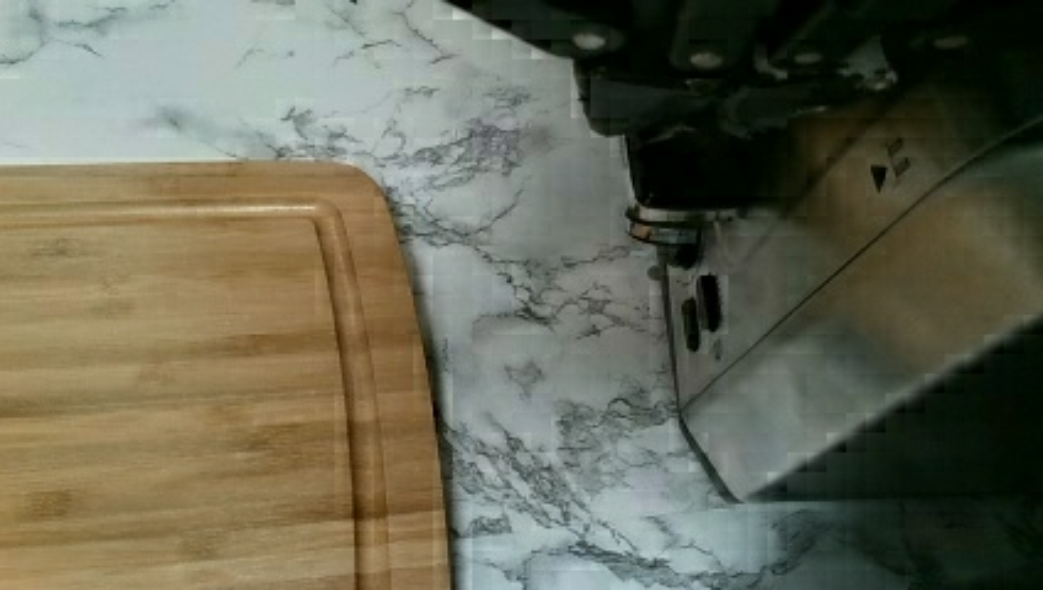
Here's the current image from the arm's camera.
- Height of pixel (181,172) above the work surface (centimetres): 1.9
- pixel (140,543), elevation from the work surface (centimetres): 1.9
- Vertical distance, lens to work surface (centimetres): 24.8
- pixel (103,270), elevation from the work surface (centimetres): 1.9
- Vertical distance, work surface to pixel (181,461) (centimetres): 1.8
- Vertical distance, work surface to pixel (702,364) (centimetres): 5.0
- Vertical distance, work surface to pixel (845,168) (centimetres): 13.4
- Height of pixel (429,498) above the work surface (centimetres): 1.8
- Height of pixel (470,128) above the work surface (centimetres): 0.0
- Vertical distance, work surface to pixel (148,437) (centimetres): 1.9
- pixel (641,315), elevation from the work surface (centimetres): 0.0
